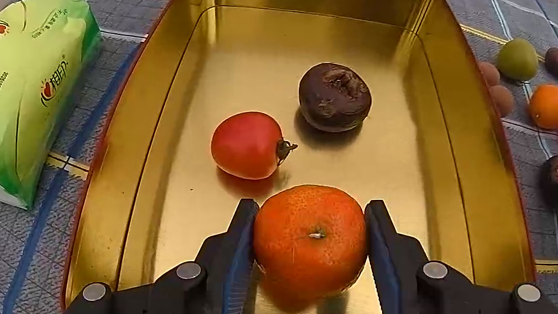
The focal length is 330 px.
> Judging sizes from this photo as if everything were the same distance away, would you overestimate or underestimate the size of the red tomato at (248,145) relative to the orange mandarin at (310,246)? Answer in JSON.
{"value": "underestimate"}
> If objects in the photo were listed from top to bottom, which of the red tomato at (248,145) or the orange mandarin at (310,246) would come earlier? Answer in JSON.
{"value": "the red tomato"}
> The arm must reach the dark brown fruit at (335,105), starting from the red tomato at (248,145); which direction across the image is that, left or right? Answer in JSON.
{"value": "right"}
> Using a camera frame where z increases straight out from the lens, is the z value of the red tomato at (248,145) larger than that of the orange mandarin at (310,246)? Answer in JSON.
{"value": "yes"}
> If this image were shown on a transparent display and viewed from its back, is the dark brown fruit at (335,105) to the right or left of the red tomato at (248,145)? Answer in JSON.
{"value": "left"}
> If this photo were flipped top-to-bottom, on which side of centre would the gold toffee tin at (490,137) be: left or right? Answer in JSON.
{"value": "right"}
